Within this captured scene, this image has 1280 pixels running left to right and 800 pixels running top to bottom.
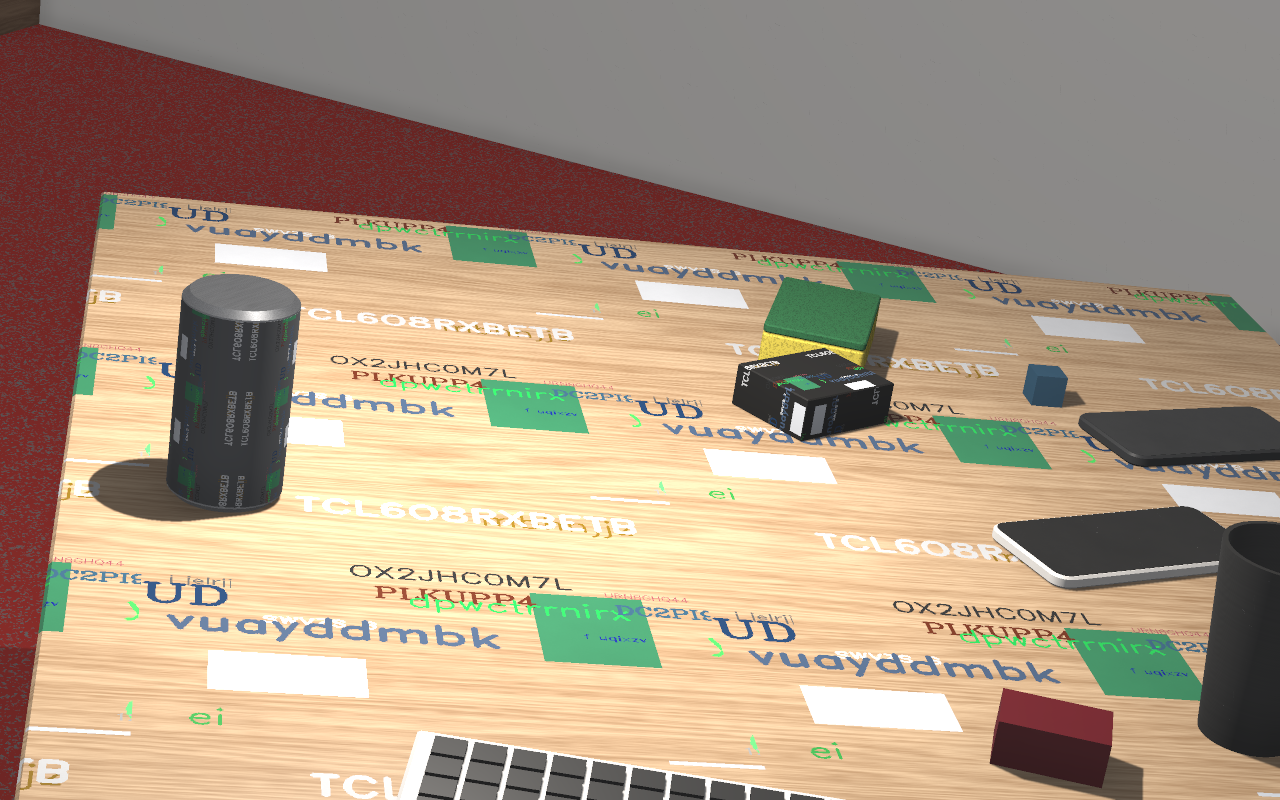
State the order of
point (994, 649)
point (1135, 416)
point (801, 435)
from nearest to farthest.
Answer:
1. point (994, 649)
2. point (801, 435)
3. point (1135, 416)

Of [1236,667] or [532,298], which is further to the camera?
[532,298]

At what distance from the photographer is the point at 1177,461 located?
1752 millimetres

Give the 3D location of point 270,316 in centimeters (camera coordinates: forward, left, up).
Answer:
(143.5, 20.3, 4.6)

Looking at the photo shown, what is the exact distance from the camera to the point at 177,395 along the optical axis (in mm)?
1462

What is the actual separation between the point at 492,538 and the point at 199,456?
0.564 feet

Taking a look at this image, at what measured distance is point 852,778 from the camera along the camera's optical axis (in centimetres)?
129.7

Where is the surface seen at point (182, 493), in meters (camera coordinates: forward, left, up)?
(1.473, 0.258, -0.053)

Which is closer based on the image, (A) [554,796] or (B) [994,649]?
(A) [554,796]

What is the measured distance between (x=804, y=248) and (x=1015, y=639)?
3377 mm

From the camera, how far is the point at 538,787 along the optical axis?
1.212 metres

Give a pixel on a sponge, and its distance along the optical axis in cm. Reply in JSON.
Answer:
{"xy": [820, 321], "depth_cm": 181.3}

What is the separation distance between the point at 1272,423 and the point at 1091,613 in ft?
1.247

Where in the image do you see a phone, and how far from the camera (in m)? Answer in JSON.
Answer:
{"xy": [1186, 435], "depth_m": 1.787}

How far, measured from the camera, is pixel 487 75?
5.129m

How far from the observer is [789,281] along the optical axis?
1884mm

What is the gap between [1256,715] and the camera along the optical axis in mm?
1369

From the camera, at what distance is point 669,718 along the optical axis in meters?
1.327

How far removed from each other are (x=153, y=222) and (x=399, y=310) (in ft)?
0.726
